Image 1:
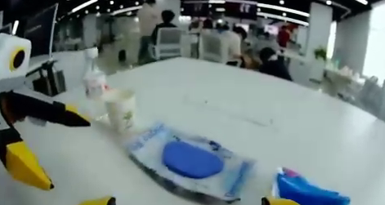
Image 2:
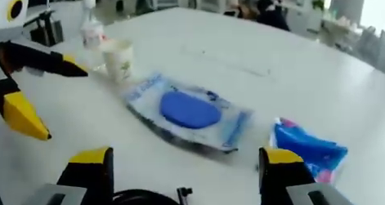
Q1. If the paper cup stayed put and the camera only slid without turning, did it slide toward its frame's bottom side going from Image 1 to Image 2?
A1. yes

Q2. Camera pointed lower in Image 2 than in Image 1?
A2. yes

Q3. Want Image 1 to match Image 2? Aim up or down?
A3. down

